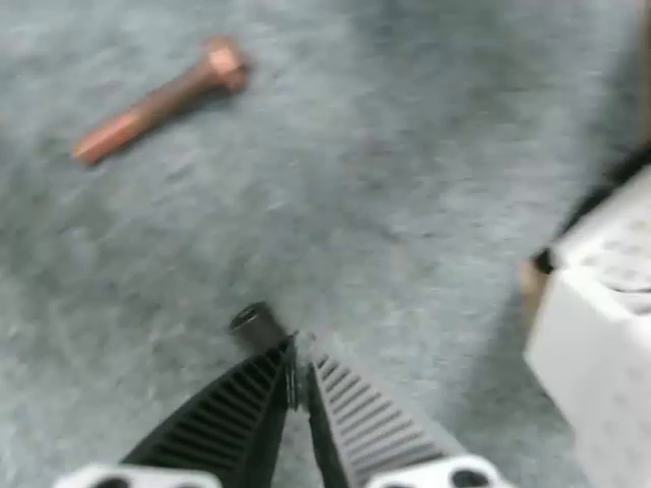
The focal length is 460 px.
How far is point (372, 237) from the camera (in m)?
0.194
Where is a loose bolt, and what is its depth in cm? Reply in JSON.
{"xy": [164, 99], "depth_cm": 17.2}
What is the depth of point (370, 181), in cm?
18.4
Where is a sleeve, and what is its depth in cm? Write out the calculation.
Position in the image: (255, 323)
Opposite edges: (239, 341), (275, 316)
Span in pixels = sqrt((275 - 239)^2 + (341 - 316)^2) = 44 px
Real span: about 2.1 cm
Distance from the camera = focal length * real span / span in pixels = 460 * 2.1 / 44 = 22.0 cm
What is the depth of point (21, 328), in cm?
22.5
